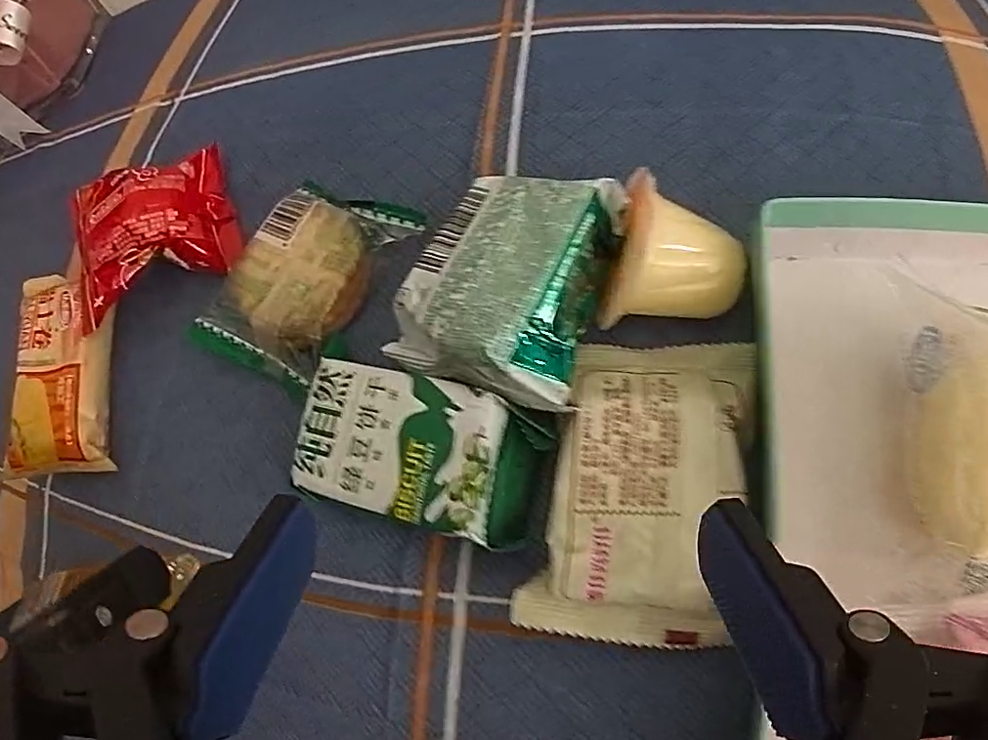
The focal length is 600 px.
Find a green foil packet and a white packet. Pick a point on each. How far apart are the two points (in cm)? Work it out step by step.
Green foil packet: at (498, 298), depth ~ 15.7 cm
White packet: at (650, 443), depth ~ 15.2 cm
Offset in the image plane ~ 5.5 cm
Depth offset = 15.7 - 15.2 = 0.5 cm
Straight-line distance = sqrt(offset in the image plane**2 + depth offset**2) = sqrt(5.5**2 + 0.5**2) = 5.5 cm
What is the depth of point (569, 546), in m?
0.147
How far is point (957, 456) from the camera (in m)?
0.111
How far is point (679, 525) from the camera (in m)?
0.142
